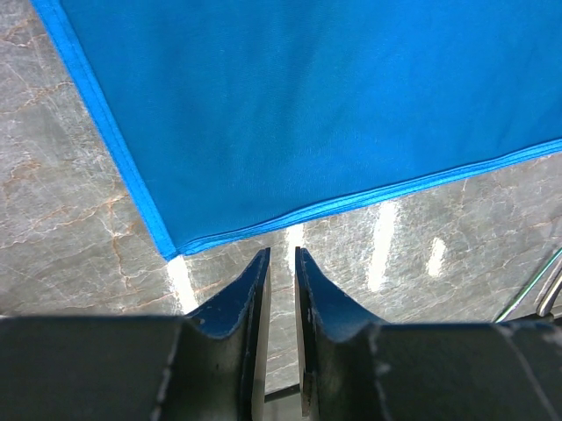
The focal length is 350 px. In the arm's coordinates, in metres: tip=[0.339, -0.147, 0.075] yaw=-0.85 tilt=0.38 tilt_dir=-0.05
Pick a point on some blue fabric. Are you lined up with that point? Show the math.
Blue fabric: pixel (250, 117)
Spot straight below the gripper: (253, 181)
Gap right in the image ≈ 0.000 m
Gap up in the image ≈ 0.038 m
Image right, in the arm's axes = (cos(yaw), sin(yaw)) = (cos(-0.85), sin(-0.85)) = (0.660, -0.751)
Image up, in the arm's axes = (-sin(yaw), cos(yaw)) = (0.751, 0.660)
Move = gap right × image right + gap up × image up = 0.000 × (0.660, -0.751) + 0.038 × (0.751, 0.660) = (0.029, 0.025) m
Target = tip + move = (0.339, -0.147) + (0.029, 0.025) = (0.368, -0.122) m
Length of the move = √(0.029² + 0.025²) = 0.038 m
Lined up (within 0.02 m)? 0.038 ≥ 0.02, so no
